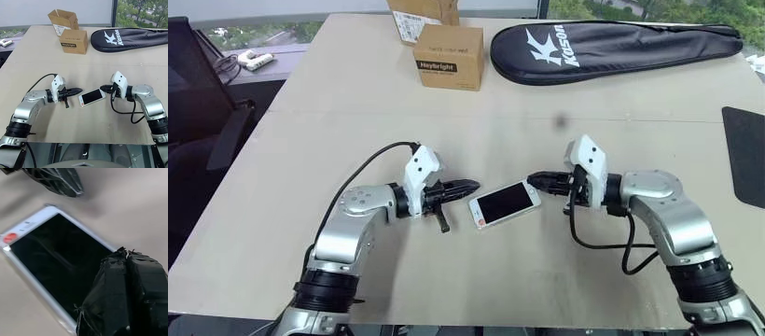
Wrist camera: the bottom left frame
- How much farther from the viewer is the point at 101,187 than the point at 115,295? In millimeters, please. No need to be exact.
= 136
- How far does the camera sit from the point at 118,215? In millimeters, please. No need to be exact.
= 175
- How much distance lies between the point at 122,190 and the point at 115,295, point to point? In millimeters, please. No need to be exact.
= 149
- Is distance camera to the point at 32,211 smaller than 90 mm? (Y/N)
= N
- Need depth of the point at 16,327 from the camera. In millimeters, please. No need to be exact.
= 136
